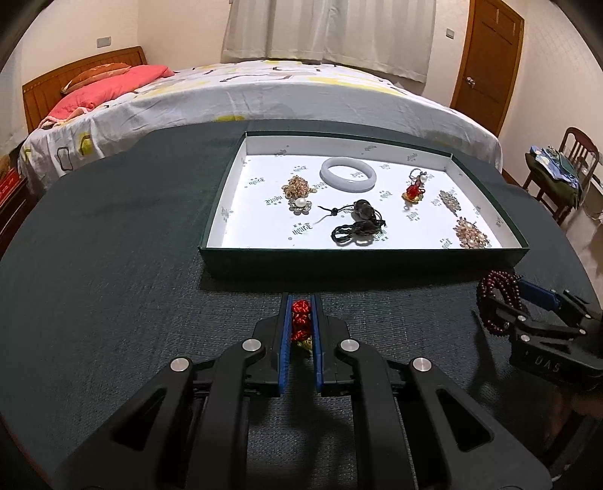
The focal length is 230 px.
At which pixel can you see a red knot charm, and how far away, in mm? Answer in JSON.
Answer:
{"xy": [300, 319], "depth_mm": 117}

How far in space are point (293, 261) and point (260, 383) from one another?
0.303ft

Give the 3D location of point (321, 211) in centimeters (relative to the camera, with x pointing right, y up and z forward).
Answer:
(1.9, 3.1, 22.4)

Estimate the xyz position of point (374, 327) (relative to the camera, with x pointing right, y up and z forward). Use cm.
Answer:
(4.9, -5.7, 14.7)

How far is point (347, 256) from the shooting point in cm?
14.8

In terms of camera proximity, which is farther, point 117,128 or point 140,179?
point 117,128

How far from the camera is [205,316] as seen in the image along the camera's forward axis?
14.4 centimetres

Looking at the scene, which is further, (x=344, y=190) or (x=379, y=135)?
(x=379, y=135)

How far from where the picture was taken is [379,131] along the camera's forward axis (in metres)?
0.469

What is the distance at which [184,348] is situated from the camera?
0.412 ft

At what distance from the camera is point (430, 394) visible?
0.167 ft

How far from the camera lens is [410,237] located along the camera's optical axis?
0.686 ft

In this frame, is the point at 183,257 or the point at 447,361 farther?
the point at 183,257

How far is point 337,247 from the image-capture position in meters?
0.194

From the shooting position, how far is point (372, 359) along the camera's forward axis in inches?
2.75

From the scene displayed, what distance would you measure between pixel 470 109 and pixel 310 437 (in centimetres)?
264.2

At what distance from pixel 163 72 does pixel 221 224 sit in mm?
1604

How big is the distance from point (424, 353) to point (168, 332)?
0.177m
